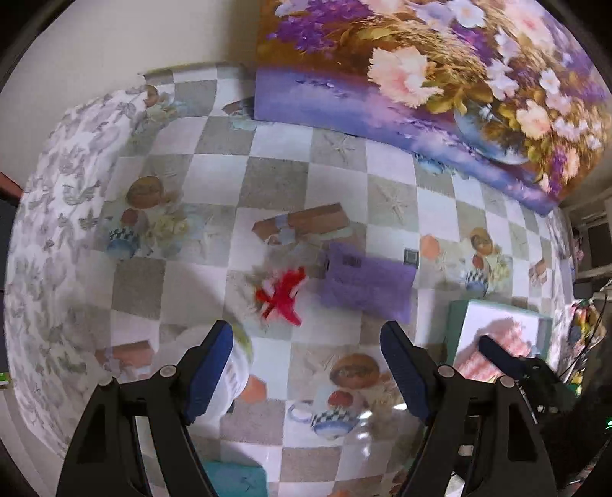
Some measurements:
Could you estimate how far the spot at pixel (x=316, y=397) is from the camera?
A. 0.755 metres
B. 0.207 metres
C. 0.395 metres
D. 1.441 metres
B.
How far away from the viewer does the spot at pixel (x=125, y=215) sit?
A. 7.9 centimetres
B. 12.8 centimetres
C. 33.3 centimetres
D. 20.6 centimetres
D.
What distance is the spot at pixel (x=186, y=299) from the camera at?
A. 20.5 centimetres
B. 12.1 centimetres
A.
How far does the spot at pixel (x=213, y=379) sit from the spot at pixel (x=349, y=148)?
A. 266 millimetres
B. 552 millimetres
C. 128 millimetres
A.
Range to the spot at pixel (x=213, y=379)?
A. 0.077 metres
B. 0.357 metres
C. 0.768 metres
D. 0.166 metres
A.
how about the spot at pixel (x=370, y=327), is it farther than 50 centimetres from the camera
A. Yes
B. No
B.
